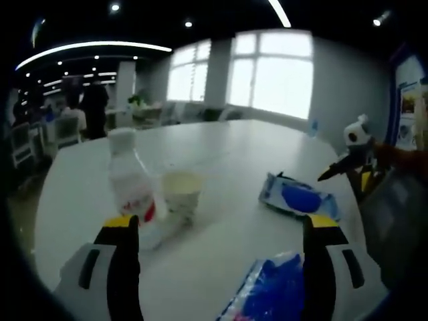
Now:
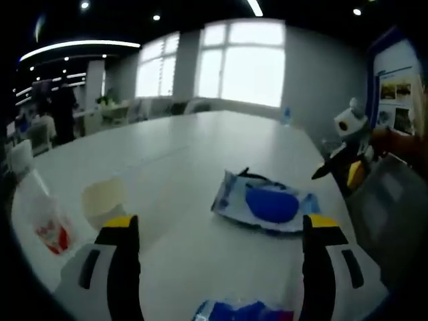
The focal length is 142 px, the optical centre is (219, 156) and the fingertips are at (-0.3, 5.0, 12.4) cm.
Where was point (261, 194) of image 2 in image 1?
[293, 191]
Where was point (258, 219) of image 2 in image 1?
[291, 208]
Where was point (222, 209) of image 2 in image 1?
[266, 198]
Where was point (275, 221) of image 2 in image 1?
[303, 211]
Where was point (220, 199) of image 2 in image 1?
[265, 192]
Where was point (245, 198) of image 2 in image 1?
[281, 193]
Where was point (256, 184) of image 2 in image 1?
[289, 184]
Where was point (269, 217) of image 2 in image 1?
[298, 207]
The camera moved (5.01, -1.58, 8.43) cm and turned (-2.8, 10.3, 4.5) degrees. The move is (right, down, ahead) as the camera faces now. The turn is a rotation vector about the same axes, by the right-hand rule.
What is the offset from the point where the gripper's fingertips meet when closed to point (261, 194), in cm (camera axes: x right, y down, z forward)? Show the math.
In image 1: (293, 191)
Lens distortion: too large to triangulate
Depth ≈ 26.5 cm
Right of the camera ≈ 8.3 cm
Down from the camera ≈ 7.4 cm
From the fingertips = (right, down, depth) - fingertips = (8.3, 7.4, 26.5) - (-0.3, 5.0, 12.4) = (8.6, 2.4, 14.1) cm
Between the fingers? no
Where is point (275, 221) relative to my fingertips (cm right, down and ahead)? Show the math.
In image 1: (303, 211)
Lens distortion: too large to triangulate
Depth ≈ 21.3 cm
Right of the camera ≈ 9.6 cm
Down from the camera ≈ 11.0 cm
From the fingertips = (right, down, depth) - fingertips = (9.6, 11.0, 21.3) - (-0.3, 5.0, 12.4) = (9.9, 6.0, 8.9) cm
Between the fingers? no
